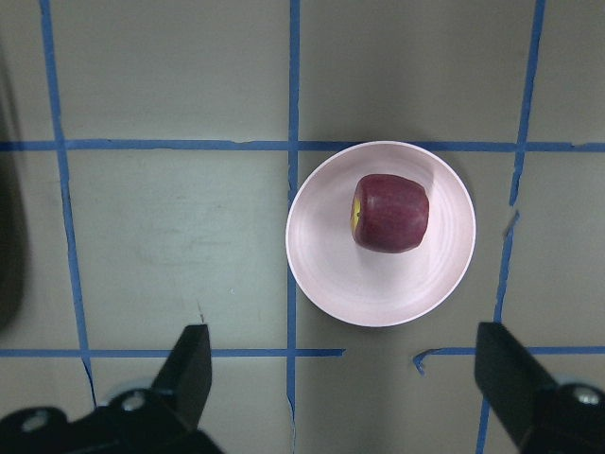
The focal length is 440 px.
Question: For a two-finger grasp, how wide is the plate seen at 366,288 (centimeters)? Reply in plain English.
Answer: 19.7 cm, roughly.

Question: Please identify which of the apple seen at 389,208 and the plate seen at 366,288 is nearest the camera. Reply in plain English.
Answer: The apple, it seems.

